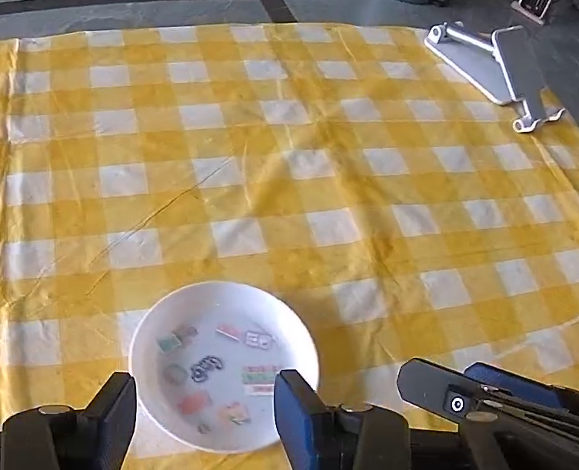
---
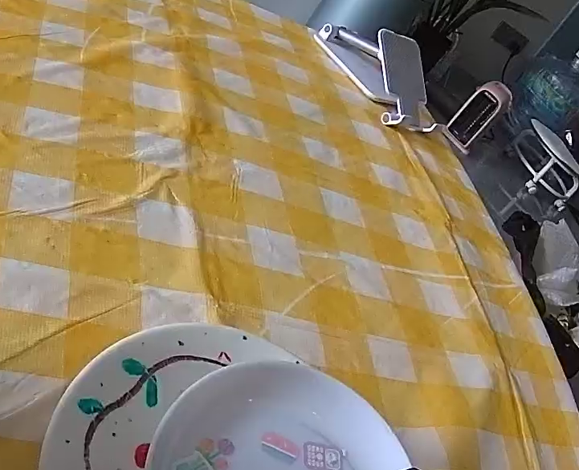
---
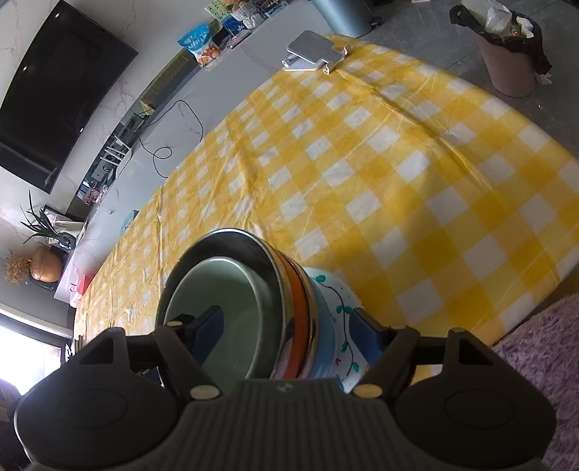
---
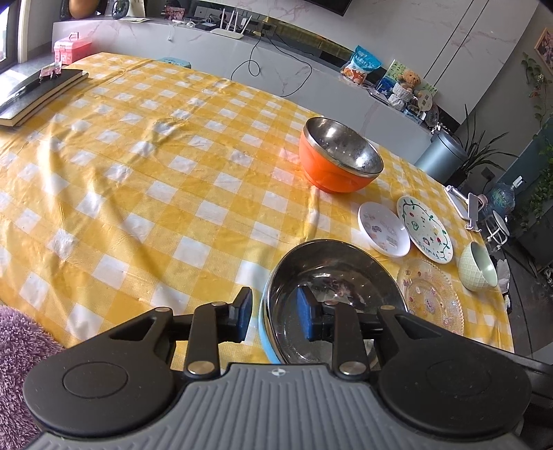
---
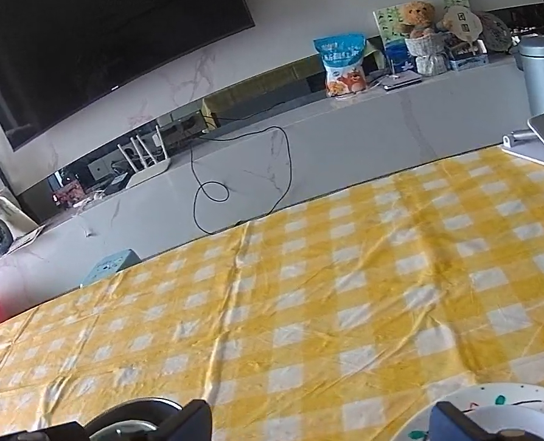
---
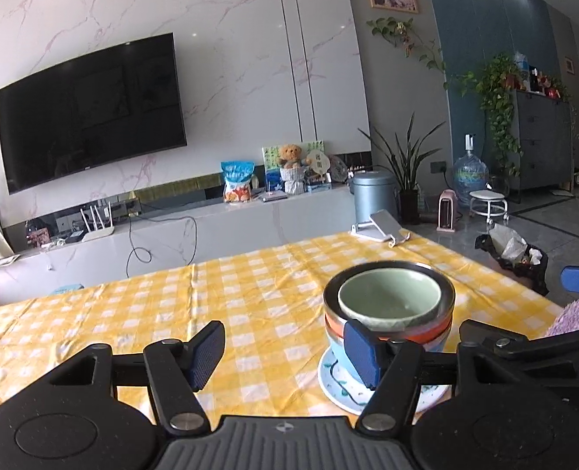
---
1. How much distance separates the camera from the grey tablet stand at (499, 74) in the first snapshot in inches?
About 21.2 inches.
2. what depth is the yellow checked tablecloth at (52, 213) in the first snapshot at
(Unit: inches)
About 13.4 inches.
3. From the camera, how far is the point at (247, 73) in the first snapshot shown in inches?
About 18.3 inches.
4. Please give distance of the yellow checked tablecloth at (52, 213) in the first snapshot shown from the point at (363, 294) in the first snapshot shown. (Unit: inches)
About 7.9 inches.
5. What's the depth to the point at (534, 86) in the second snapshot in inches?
About 87.1 inches.
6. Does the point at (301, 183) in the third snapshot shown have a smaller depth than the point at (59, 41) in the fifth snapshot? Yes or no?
Yes.
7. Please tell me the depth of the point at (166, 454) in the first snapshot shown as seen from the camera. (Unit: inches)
About 10.6 inches.
